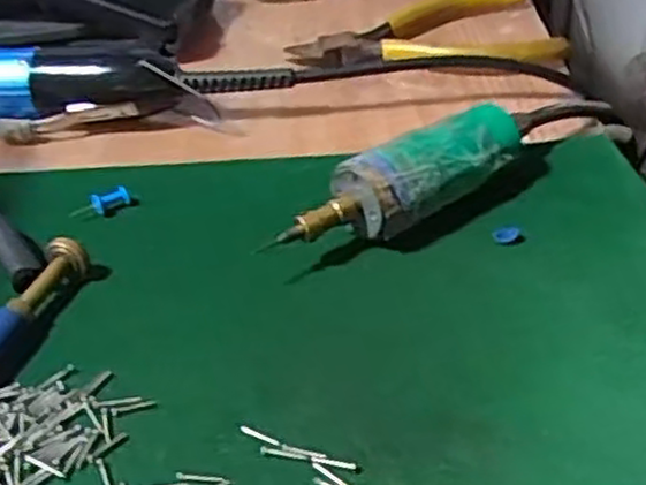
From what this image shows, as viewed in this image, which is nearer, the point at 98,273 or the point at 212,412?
the point at 212,412

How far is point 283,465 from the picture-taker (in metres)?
0.224

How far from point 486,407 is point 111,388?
10.4 centimetres

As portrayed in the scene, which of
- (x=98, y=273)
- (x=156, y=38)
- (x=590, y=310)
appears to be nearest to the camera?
(x=590, y=310)

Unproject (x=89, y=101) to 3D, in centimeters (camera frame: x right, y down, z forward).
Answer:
(-9.8, -5.9, 36.9)

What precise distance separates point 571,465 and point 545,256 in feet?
0.280

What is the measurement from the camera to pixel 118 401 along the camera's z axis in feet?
0.799

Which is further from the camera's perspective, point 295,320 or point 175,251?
point 175,251

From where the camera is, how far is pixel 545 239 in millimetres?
297

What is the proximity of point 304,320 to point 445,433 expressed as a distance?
0.197 feet

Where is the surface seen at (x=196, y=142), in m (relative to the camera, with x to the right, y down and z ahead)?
(-0.054, -0.043, 0.379)

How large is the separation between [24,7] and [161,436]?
0.298 metres

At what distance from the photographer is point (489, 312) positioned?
0.272 meters

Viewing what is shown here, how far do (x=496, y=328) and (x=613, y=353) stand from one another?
0.033m

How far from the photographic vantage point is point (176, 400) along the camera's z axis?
0.246 meters

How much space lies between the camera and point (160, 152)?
1.255 ft

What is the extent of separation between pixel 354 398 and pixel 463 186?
0.301 feet

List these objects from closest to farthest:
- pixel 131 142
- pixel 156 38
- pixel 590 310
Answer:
pixel 590 310 < pixel 131 142 < pixel 156 38

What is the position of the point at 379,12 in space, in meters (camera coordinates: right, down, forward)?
(0.031, -0.126, 0.498)

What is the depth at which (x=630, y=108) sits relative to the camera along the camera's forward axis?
1.413 meters

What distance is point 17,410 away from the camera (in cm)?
24.2

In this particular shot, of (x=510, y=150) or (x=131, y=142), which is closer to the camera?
(x=510, y=150)

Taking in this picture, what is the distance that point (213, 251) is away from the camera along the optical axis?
11.95 inches
